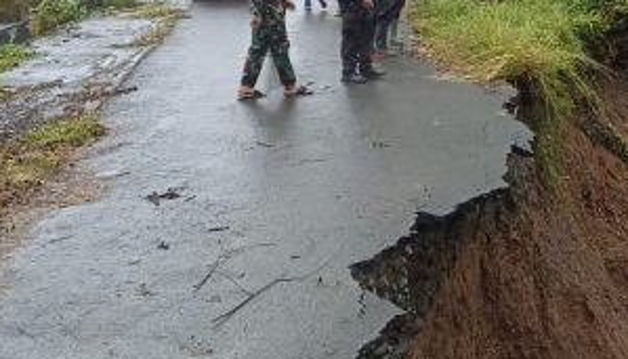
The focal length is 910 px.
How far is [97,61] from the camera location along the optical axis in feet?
39.4

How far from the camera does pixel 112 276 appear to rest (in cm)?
490

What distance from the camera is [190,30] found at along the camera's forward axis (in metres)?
14.4

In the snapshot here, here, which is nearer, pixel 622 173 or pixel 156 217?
pixel 156 217

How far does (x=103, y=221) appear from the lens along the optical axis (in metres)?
5.71

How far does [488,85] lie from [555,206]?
2.02m

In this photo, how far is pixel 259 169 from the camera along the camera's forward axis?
21.1 ft

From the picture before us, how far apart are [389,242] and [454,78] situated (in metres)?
3.84

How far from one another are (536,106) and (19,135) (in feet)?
14.2

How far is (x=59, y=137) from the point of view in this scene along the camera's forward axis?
303 inches

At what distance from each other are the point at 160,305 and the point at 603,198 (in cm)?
379

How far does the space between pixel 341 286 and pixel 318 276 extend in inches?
6.9

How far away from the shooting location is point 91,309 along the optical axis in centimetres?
454

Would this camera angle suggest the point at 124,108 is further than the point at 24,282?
Yes

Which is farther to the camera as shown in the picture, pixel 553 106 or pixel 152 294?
pixel 553 106

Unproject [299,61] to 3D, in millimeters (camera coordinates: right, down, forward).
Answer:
(-160, -1344, 10396)

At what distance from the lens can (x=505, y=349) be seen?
5182 mm

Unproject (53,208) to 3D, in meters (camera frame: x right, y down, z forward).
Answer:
(-1.60, 0.17, 6.03)

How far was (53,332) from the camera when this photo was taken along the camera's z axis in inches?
171

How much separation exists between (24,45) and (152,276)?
9.80 meters

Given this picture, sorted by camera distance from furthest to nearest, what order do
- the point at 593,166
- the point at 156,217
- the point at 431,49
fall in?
the point at 431,49 > the point at 593,166 > the point at 156,217

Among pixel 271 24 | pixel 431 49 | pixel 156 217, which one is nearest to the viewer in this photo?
pixel 156 217

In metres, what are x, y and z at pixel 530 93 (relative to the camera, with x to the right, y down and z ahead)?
(1.83, -0.72, 7.50)
